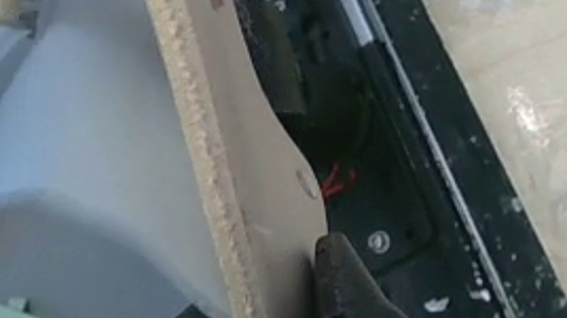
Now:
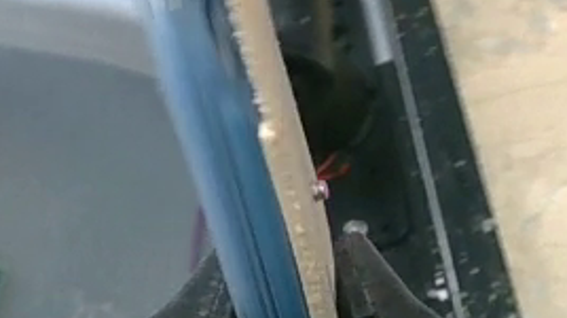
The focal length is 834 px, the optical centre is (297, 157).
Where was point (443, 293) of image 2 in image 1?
[485, 292]
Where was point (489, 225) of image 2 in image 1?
[518, 205]
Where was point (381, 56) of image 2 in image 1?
[362, 35]
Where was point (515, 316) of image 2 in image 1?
[565, 303]
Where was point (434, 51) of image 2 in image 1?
[418, 15]
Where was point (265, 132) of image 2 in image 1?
moved
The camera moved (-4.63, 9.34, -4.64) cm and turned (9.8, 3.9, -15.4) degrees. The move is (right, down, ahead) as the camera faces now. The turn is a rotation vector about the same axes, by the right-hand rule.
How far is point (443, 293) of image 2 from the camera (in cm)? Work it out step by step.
In image 1: (485, 292)
Lens distortion: small
With the camera's turn undone = (485, 292) rotated by (-9.8, -3.9, 15.4) degrees = (371, 480)
Shift in y = 480 − 293 = 187 px
Pixels from centre = 480 − 157 = 323 px
Depth = (focal length × move down − pixels from centre × move ahead) ÷ shift = (834 × 9.34 − 323 × (-4.64)) ÷ 187 = (7789.56 − (-1498.72)) ÷ 187 = 9288.28 ÷ 187 = 49.7 cm
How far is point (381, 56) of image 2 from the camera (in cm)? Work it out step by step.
In image 1: (362, 35)
Lens distortion: small
With the camera's turn undone = (362, 35) rotated by (-9.8, -3.9, 15.4) degrees = (316, 191)
Shift in y = 191 − 56 = 135 px
Pixels from centre = 191 − 157 = 34 px
Depth = (focal length × move down − pixels from centre × move ahead) ÷ shift = (834 × 9.34 − 34 × (-4.64)) ÷ 135 = (7789.56 − (-157.76)) ÷ 135 = 7947.32 ÷ 135 = 58.9 cm
